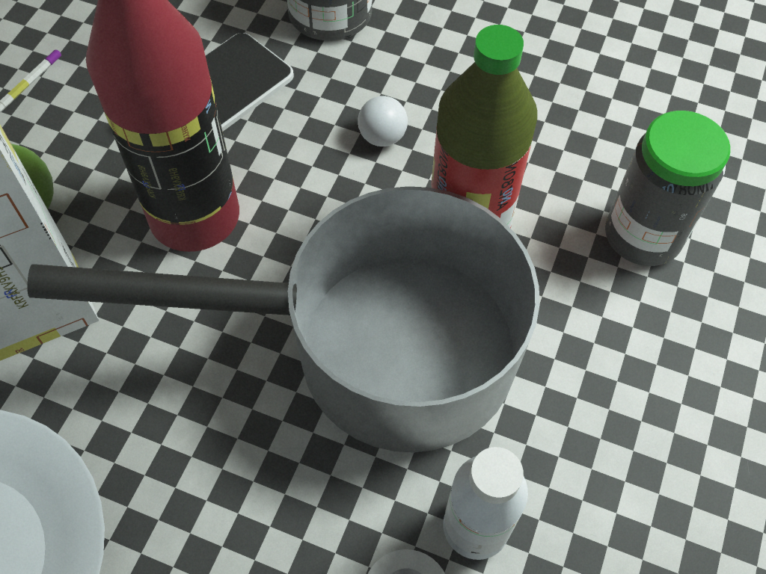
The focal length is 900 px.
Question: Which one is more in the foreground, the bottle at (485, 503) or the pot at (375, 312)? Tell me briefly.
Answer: The bottle is nearer.

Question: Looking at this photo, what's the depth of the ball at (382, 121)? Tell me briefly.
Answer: The camera is 0.752 m from the ball at (382, 121).

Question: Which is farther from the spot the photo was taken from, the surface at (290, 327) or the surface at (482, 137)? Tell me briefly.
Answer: That's the surface at (290, 327).

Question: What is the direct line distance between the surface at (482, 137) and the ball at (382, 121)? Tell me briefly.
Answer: My estimate is 0.176 m.

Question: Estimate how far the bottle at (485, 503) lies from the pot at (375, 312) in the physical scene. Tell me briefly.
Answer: About 0.214 m, straight-line.

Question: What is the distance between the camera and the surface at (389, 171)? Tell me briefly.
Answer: Roughly 0.774 m.

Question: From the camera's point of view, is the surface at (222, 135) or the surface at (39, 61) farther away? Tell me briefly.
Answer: The farther one is the surface at (39, 61).

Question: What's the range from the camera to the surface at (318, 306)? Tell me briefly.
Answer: 0.703 m from the camera.

